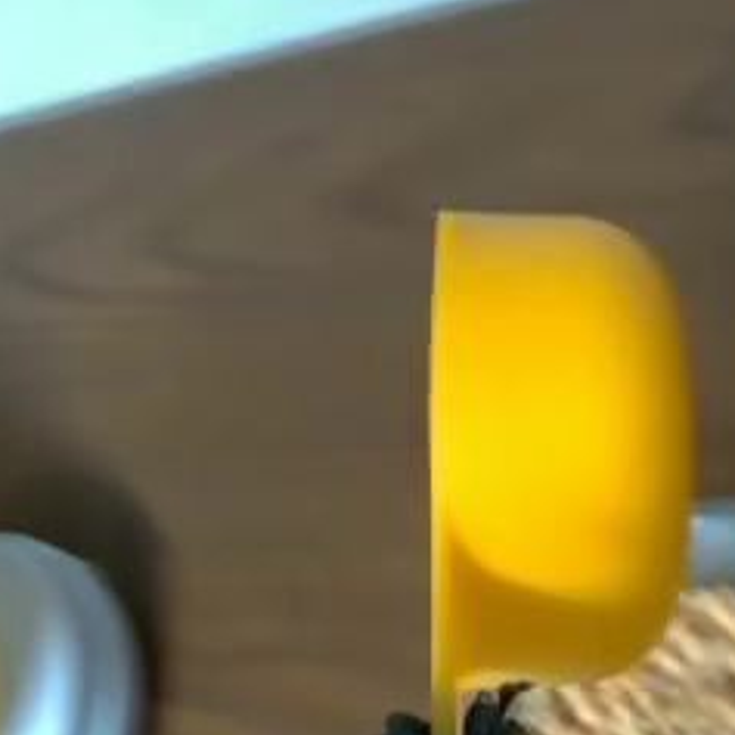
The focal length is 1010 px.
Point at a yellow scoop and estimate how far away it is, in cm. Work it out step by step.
Position in the image: (559, 345)
Edges: (561, 218), (561, 680)
Apparent span = 680 − 218 = 462 px
Real span ≈ 5.3 cm
Depth = focal length × real span / apparent span = 1010 × 5.3 / 462 = 11.6 cm
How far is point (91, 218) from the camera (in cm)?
49.9
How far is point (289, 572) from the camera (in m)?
0.362
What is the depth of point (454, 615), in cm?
10.9
